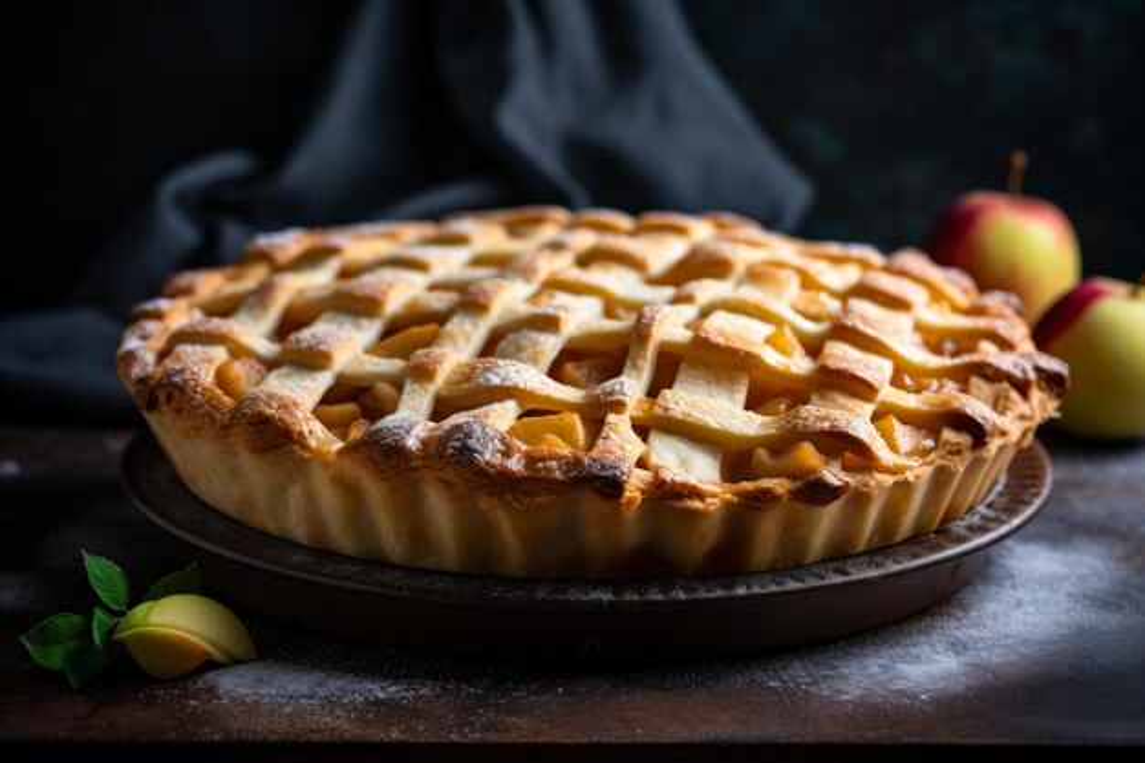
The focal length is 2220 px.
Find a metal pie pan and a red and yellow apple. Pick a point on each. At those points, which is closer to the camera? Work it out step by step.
Metal pie pan: pixel (577, 602), depth ≈ 64.5 cm
Red and yellow apple: pixel (1010, 244), depth ≈ 97.5 cm
Comparison: 64.5 < 97.5
Answer: metal pie pan
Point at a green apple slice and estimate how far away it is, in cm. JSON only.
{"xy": [183, 635], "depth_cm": 65.6}
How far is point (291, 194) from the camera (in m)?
1.038
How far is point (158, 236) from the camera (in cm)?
99.6
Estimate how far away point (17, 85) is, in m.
1.060
